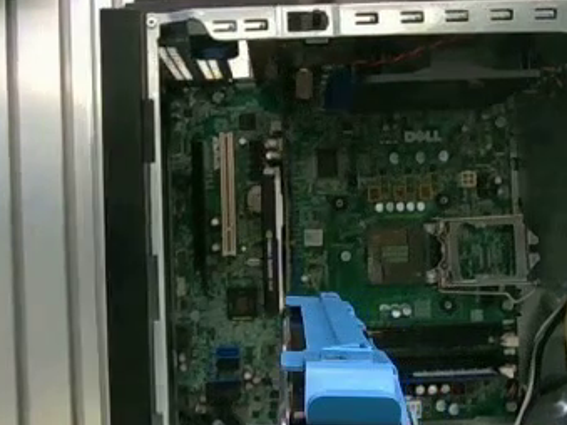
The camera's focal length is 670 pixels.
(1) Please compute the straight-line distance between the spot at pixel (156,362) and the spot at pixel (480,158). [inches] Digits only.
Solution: 11
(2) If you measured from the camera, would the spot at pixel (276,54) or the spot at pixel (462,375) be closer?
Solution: spot at pixel (276,54)
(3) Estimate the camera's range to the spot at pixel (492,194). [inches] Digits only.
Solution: 18
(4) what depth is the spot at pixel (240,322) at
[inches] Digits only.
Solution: 18
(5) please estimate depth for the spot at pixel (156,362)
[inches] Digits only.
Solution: 13
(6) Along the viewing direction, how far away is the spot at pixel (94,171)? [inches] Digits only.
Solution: 19
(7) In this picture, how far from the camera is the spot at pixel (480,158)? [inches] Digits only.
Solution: 19
